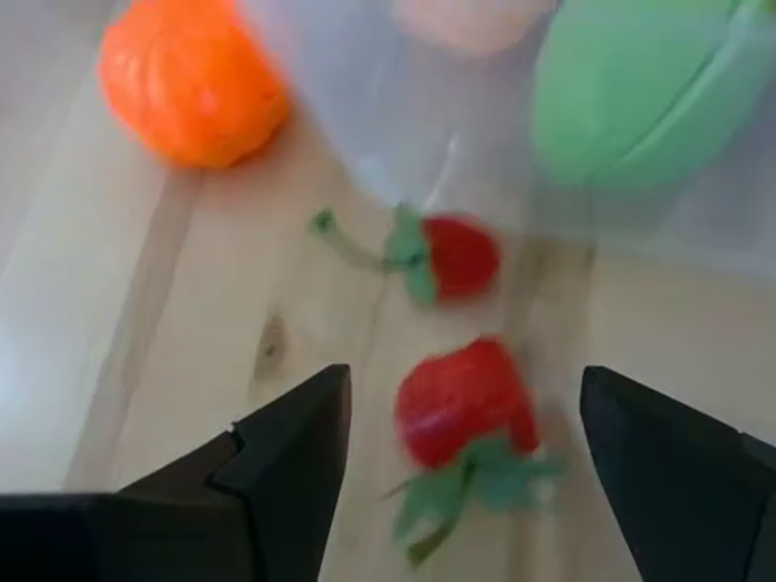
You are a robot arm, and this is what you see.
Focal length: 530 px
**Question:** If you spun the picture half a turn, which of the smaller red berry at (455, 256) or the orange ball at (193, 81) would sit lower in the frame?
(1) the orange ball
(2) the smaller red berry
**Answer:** 1

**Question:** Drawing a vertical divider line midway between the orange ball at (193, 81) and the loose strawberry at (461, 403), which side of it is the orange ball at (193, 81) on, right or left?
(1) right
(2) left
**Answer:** 2

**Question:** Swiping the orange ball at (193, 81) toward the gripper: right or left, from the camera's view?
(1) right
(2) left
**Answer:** 1

